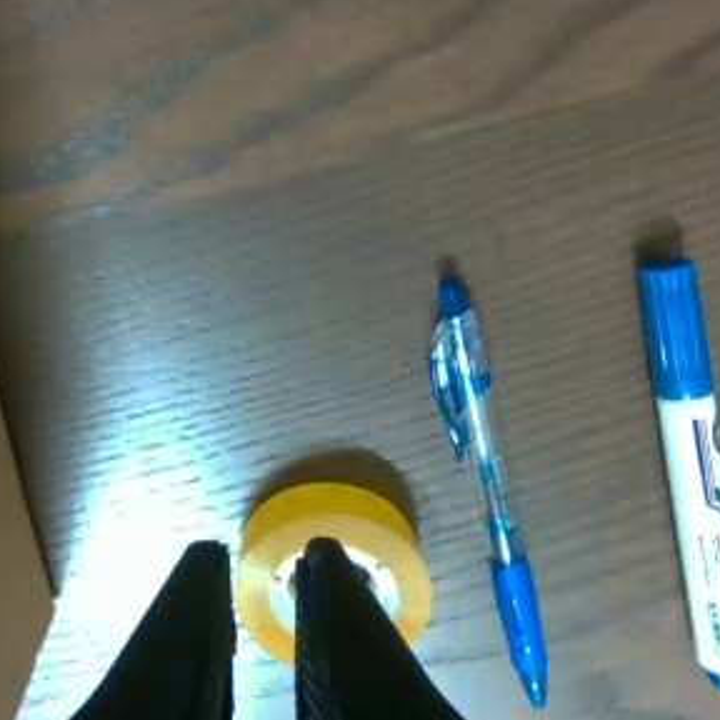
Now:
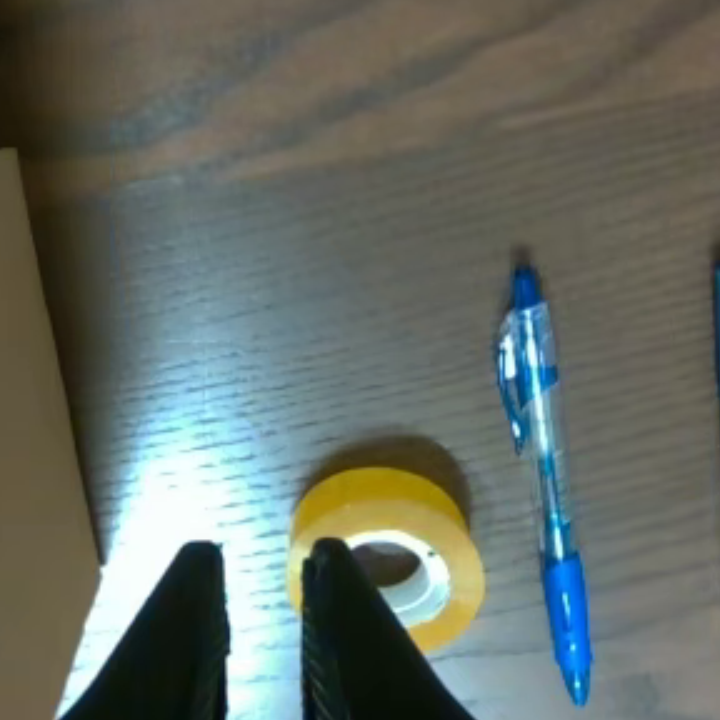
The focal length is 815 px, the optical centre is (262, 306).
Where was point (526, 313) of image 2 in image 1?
[455, 322]
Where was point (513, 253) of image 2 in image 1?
[439, 264]
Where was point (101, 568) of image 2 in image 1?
[54, 600]
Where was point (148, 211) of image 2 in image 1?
[76, 242]
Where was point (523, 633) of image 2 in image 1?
[478, 639]
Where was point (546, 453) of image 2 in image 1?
[485, 459]
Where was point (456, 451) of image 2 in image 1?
[398, 462]
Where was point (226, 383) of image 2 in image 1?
[166, 408]
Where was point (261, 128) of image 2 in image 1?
[181, 155]
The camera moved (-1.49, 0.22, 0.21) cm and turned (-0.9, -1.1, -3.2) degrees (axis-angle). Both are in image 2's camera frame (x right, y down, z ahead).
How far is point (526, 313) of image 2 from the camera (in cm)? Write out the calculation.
In image 1: (455, 322)
Lens distortion: small
With the camera's turn undone = (455, 322) rotated by (0.9, 1.1, 3.2) degrees = (471, 320)
Disparity in x = 471 − 526 = -55 px
Pixels from centre = 471 − 262 = 209 px
Depth = (focal length × move right − pixels from centre × move ahead) / disparity = (815 × (-1.49) − 209 × 0.21) / (-55) = (-1214.35 − 43.89) / (-55) = -1258.24 / (-55) = 22.9 cm
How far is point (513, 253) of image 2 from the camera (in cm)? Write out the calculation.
In image 1: (439, 264)
Lens distortion: small
With the camera's turn undone = (439, 264) rotated by (0.9, 1.1, 3.2) degrees = (458, 261)
Disparity in x = 458 − 513 = -55 px
Pixels from centre = 458 − 262 = 196 px
Depth = (focal length × move right − pixels from centre × move ahead) / disparity = (815 × (-1.49) − 196 × 0.21) / (-55) = (-1214.35 − 41.16) / (-55) = -1255.51 / (-55) = 22.8 cm
